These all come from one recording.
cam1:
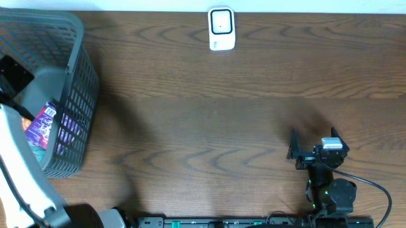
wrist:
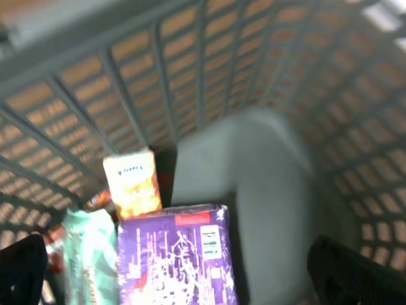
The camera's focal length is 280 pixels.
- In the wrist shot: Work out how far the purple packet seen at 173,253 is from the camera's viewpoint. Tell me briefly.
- About 28.4 cm from the camera.
